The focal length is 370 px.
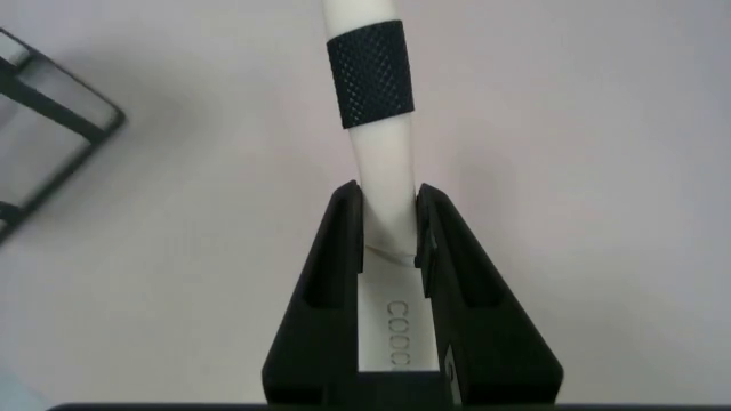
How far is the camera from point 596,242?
225mm

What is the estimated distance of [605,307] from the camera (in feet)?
0.699

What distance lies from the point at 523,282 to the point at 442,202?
0.467 ft

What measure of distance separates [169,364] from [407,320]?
0.176m

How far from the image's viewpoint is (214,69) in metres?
0.292

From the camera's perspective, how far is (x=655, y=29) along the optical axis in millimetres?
268

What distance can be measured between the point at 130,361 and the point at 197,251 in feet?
0.251

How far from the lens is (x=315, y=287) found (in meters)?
0.085

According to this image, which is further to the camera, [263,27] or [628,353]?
[263,27]

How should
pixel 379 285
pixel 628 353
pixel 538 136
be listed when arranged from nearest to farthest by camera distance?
pixel 379 285 → pixel 628 353 → pixel 538 136

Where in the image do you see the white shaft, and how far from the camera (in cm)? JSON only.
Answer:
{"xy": [368, 160], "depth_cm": 10.8}

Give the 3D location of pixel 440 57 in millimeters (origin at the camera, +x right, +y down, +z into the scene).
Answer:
(57, -110, 276)

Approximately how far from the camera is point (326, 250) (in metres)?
0.094

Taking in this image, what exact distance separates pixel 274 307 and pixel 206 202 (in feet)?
0.292

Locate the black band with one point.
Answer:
(368, 70)

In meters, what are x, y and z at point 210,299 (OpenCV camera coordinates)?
(-0.098, 0.060, 0.236)

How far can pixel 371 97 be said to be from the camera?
101 mm

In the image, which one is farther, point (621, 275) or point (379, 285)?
point (621, 275)

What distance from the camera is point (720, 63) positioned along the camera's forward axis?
25.5 centimetres
